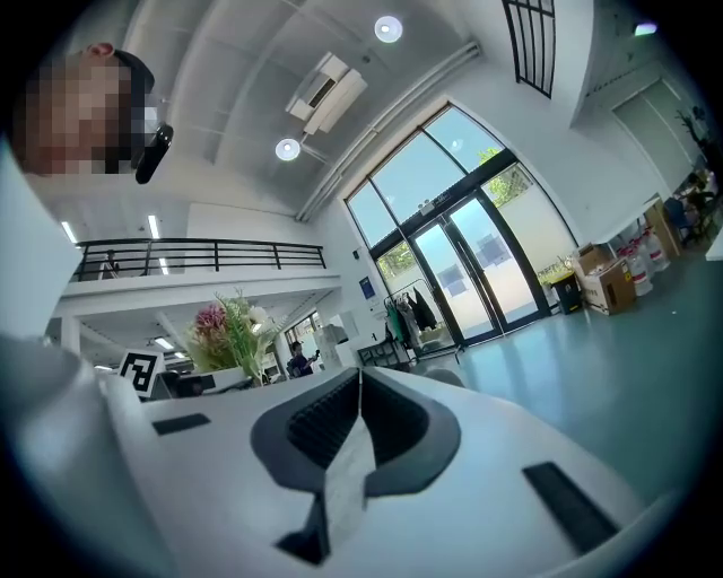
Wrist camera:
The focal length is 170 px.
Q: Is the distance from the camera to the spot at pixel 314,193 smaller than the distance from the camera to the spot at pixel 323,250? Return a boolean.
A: true
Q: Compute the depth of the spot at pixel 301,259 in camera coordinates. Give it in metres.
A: 4.14 meters
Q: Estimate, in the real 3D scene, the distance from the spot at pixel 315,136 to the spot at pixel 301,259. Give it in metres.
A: 3.15 meters
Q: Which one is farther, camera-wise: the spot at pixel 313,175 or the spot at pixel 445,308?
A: the spot at pixel 313,175
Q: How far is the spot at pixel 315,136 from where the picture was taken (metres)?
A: 3.29 meters
